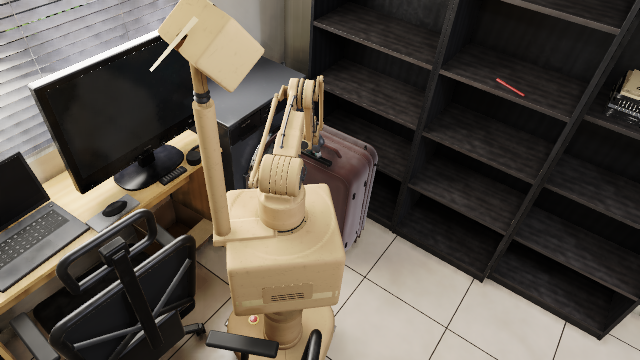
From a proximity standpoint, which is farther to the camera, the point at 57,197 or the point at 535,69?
the point at 535,69

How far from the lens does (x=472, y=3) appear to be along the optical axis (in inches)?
73.92

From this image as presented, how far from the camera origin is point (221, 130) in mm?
2090

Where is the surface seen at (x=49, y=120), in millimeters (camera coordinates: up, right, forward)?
(199, -904, 1480)

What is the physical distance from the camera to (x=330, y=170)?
210.6 centimetres

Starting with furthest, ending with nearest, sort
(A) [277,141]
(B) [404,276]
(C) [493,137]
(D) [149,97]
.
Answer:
(B) [404,276]
(C) [493,137]
(D) [149,97]
(A) [277,141]

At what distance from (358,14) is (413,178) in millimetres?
917

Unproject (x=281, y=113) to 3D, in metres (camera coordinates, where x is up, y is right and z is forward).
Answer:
(0.355, -0.206, 2.367)

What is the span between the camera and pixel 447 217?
275.2cm

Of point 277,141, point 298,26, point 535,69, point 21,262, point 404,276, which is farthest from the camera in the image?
point 298,26

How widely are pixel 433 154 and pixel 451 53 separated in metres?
0.77

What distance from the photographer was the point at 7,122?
170.5cm

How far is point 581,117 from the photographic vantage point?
1732 mm

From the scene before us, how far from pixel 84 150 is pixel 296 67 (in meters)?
1.61

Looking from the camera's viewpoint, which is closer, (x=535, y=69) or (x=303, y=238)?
(x=303, y=238)

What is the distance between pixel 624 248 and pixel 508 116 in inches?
35.03

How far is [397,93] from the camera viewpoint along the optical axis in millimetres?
2390

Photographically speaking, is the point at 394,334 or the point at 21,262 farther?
the point at 394,334

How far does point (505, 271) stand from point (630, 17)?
1.49 metres

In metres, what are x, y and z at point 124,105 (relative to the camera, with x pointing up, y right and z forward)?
(0.286, -0.751, 1.700)

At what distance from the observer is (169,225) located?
104.36 inches

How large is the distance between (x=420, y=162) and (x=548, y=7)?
1.04 meters

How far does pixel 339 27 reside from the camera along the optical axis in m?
2.16
